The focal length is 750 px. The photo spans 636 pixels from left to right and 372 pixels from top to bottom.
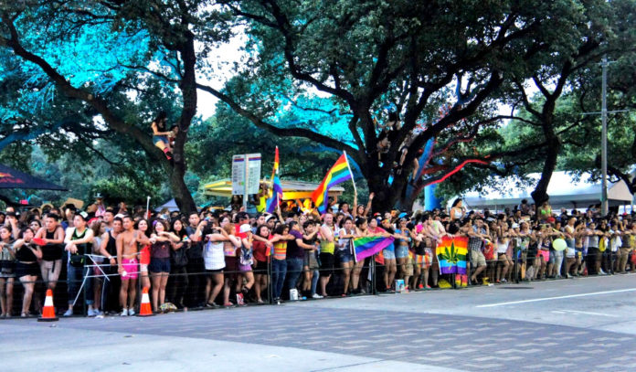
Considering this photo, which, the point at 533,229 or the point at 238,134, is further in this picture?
the point at 238,134

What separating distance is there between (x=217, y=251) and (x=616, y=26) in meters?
19.2

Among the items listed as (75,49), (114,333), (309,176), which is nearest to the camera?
(114,333)

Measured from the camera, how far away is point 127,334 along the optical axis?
420 inches

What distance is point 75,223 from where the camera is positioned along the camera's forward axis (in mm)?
13312

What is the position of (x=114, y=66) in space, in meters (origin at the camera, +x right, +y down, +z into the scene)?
(-6.83, -4.02, 25.09)

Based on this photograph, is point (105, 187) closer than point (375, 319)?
No

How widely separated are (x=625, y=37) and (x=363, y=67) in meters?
10.6

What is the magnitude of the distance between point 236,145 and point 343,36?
16.2 m

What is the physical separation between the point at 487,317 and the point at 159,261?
5.93 meters

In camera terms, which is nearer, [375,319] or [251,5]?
[375,319]

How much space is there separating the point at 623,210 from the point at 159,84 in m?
26.7

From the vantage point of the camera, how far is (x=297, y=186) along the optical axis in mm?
30297

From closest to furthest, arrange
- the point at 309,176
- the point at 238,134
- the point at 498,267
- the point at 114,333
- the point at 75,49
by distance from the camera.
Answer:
the point at 114,333
the point at 498,267
the point at 75,49
the point at 238,134
the point at 309,176

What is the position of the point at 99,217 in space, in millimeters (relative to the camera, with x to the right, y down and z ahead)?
(-4502, 639, 15359)

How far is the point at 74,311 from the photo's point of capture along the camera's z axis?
13680mm

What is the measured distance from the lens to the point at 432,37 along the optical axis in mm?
21609

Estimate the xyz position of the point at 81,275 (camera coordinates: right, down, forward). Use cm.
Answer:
(-428, 162, 1353)

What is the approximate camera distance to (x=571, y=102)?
1766 inches

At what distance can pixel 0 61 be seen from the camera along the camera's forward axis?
2664 centimetres

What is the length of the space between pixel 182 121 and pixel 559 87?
16.0m

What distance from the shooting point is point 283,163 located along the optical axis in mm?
38594

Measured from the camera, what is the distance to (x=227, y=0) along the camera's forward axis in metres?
23.9
